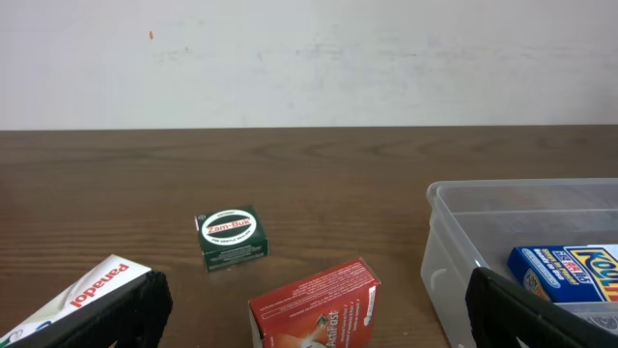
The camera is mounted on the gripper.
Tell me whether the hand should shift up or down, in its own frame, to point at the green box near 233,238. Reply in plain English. Shift down.
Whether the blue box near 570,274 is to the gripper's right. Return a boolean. true
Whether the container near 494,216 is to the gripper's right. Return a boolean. true
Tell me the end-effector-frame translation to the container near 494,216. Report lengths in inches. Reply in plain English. Shift 6.6 inches to the right, 3.5 inches down and 6.7 inches forward.
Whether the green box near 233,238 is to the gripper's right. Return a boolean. false
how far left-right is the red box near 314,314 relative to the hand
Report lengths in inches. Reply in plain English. Roughly 0.1 inches to the right.
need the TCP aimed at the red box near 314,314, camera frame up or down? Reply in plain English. Needs to go down.
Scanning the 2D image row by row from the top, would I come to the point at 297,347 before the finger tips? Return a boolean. False.
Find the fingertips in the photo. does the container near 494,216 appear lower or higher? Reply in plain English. The container near 494,216 is higher in the photo.
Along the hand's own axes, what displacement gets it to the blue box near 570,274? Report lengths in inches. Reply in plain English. In the end effector's own frame, reaching the blue box near 570,274 takes a move of 9.0 inches to the right, 5.0 inches down and 5.4 inches forward.
